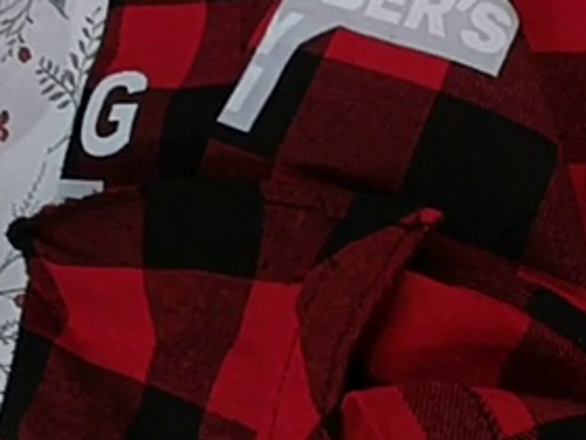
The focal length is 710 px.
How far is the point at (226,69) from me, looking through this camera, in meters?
About 0.242m.
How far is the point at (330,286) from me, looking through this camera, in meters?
About 0.165m.
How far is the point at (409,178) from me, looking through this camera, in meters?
About 0.192m.
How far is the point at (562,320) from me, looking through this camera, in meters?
About 0.147m.
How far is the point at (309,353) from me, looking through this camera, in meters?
About 0.159m.
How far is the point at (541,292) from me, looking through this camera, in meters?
About 0.152m.
